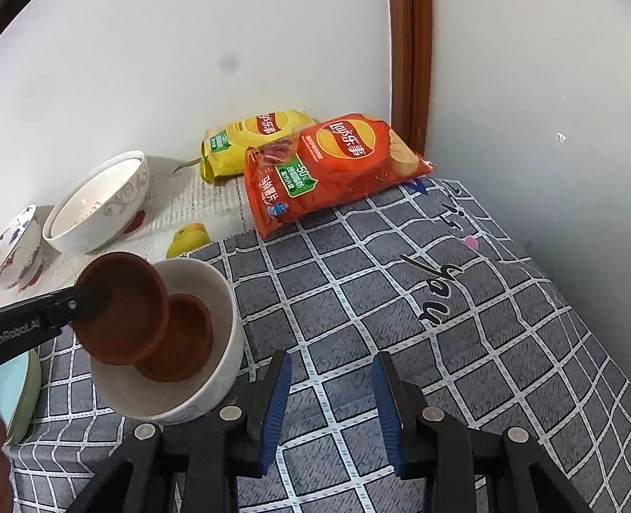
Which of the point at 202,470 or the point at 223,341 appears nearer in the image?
the point at 202,470

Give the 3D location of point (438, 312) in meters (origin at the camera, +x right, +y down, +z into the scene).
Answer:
(0.090, 0.039, 0.195)

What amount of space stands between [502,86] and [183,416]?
1.565ft

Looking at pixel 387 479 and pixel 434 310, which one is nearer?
pixel 387 479

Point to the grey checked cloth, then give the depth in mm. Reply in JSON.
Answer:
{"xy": [419, 267], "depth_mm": 237}

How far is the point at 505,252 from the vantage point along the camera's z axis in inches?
10.10

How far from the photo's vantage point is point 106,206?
277 mm

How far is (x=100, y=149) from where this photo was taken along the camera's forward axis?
37.5 centimetres

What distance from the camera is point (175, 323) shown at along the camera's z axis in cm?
19.3

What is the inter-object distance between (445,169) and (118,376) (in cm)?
55.4

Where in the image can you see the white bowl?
(213, 370)

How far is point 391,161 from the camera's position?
289 mm

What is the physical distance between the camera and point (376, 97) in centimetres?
48.5

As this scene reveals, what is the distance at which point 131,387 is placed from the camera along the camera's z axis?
0.16 meters

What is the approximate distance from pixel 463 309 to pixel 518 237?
0.25 meters

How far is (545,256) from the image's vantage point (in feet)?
0.99

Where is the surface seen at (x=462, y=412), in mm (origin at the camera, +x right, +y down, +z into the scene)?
(98, 103, 155)

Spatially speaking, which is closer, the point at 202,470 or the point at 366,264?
the point at 202,470

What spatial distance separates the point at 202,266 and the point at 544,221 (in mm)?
395
